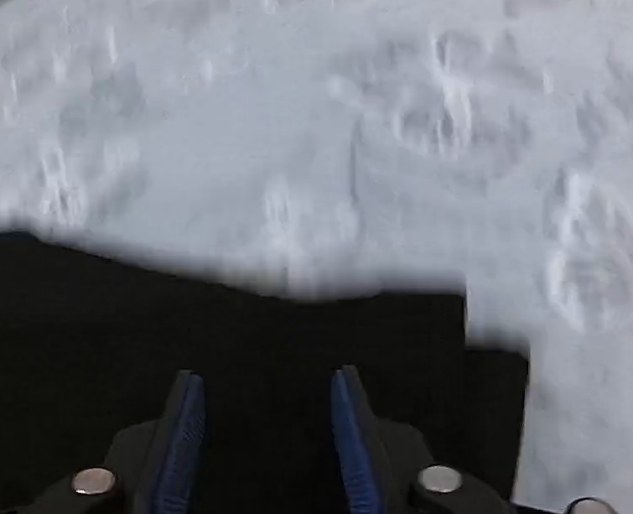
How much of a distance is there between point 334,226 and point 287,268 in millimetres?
32

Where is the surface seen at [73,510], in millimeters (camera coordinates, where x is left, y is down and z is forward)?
(36, 39, 65)

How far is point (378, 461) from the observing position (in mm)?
87

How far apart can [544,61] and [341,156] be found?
0.16 meters

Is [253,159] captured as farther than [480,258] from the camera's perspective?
Yes

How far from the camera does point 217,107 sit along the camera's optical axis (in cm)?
34.7

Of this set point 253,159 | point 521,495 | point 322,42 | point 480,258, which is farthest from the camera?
point 322,42

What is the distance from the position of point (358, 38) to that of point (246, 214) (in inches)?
7.09

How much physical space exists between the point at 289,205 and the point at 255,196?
23mm

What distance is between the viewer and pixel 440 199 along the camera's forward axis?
0.25m

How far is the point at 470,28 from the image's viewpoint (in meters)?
0.34

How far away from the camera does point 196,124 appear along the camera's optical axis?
0.34 m

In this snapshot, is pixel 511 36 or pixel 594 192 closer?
pixel 594 192

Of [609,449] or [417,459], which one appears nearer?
[417,459]

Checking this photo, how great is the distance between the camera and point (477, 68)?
0.31 meters

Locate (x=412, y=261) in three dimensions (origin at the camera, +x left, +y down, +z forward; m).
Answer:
(-0.044, 0.002, 0.234)

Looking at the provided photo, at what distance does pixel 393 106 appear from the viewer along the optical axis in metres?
0.30

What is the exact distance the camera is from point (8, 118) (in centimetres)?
43.8

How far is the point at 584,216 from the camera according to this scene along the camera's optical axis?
226 millimetres

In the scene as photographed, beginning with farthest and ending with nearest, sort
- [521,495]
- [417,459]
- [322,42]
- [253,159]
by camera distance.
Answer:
1. [322,42]
2. [253,159]
3. [521,495]
4. [417,459]

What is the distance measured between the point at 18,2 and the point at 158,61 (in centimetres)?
60.5

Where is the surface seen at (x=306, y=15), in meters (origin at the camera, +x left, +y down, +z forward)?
(0.005, -0.204, 0.404)

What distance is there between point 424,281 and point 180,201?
0.495 ft
